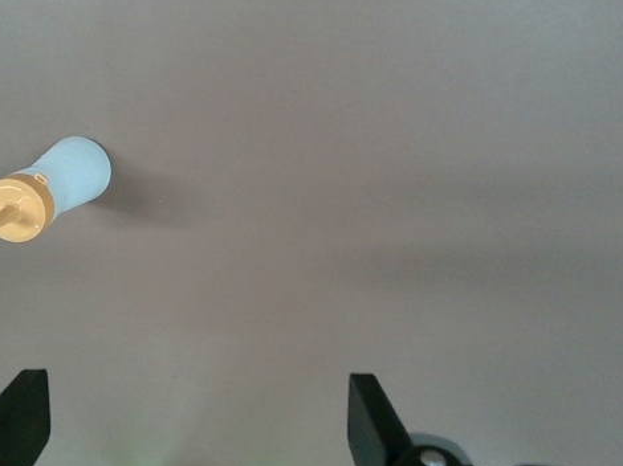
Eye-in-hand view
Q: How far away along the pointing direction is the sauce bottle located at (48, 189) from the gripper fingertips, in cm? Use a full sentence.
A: The forward distance from the fingertips along the gripper's axis to the sauce bottle located at (48, 189) is 25.8 cm.
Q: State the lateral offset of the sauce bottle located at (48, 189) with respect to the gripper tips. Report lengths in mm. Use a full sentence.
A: Relative to the jaws, the side-to-side position of the sauce bottle located at (48, 189) is 139 mm left.
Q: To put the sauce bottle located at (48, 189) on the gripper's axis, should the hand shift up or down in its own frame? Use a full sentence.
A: In the gripper frame, pointing straight at the sauce bottle located at (48, 189) requires the gripper to move up.
